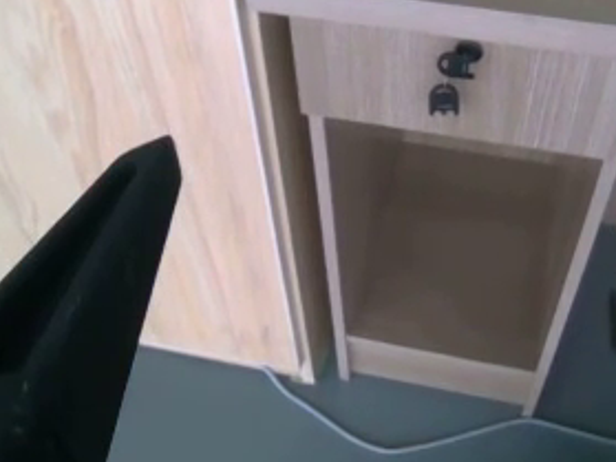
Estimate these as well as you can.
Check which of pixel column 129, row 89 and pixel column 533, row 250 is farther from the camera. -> pixel column 533, row 250
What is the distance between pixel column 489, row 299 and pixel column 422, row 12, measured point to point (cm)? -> approx. 57.3 cm
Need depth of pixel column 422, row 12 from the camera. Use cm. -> approx. 50.1 cm
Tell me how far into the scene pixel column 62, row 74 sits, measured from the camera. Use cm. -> approx. 64.3 cm
